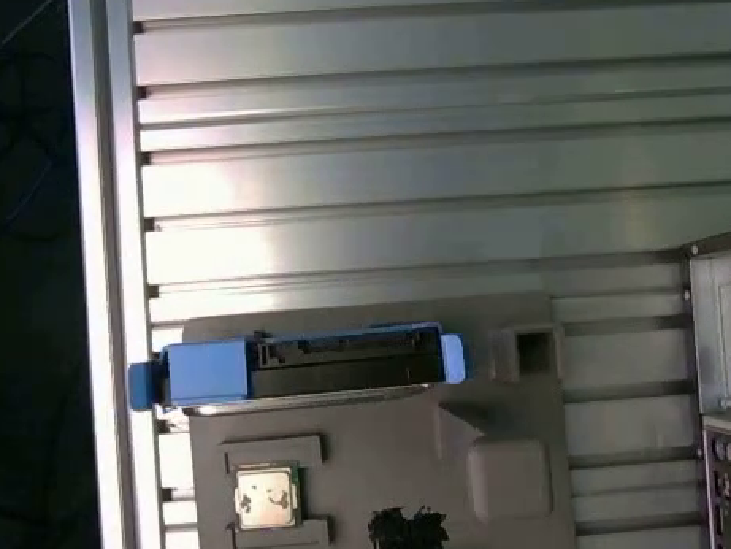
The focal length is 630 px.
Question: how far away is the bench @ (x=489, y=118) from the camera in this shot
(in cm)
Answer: 38.3 centimeters.

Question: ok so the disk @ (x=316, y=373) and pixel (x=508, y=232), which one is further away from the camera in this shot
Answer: Pixel (x=508, y=232).

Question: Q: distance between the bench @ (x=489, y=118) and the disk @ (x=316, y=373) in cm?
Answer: 23.1 centimeters.

